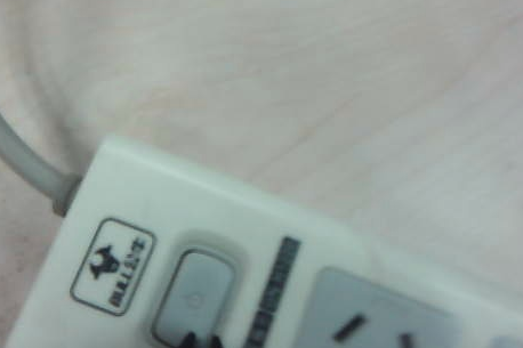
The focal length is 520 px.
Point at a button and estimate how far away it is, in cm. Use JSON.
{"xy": [199, 290], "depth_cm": 11.0}
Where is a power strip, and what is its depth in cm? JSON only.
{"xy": [330, 318], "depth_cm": 11.1}
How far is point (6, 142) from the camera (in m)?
0.13
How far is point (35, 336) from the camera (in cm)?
10.5
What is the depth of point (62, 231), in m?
0.11
